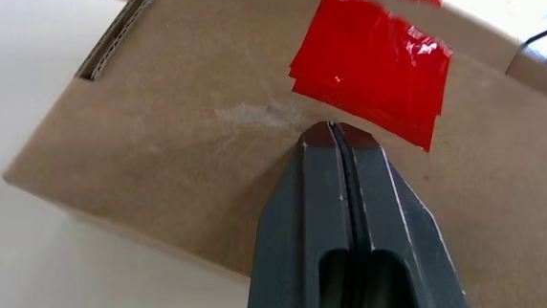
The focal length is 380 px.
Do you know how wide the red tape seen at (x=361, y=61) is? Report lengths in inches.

Something like 1.8 in.

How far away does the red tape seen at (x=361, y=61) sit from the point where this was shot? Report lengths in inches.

The depth is 4.5 in.

